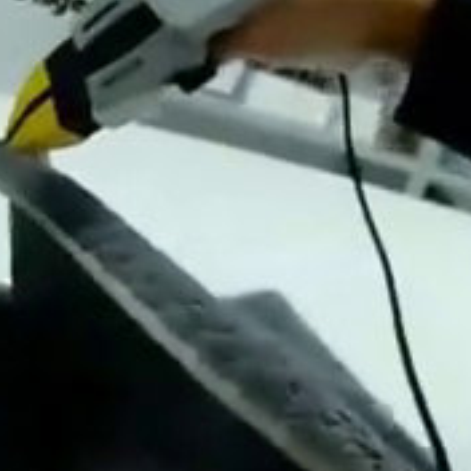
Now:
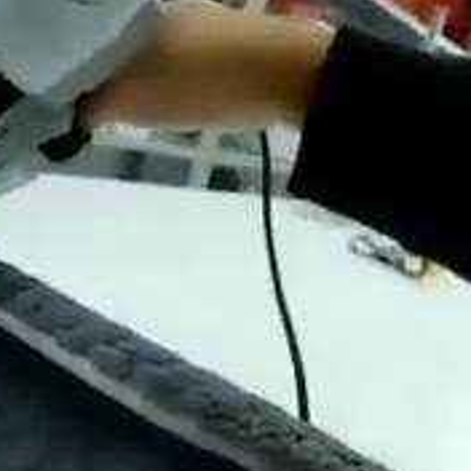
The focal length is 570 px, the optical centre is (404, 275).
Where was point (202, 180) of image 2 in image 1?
[417, 191]
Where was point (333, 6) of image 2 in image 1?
out of view
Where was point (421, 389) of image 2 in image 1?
out of view
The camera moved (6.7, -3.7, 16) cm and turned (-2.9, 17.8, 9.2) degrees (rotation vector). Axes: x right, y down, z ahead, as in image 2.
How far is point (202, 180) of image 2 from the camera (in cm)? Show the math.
In image 1: (417, 191)
Lens distortion: too large to triangulate
Estimated depth ~ 256.2 cm
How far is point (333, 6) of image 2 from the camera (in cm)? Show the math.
In image 1: out of view, so can't triangulate
Estimated depth ~ 354.9 cm
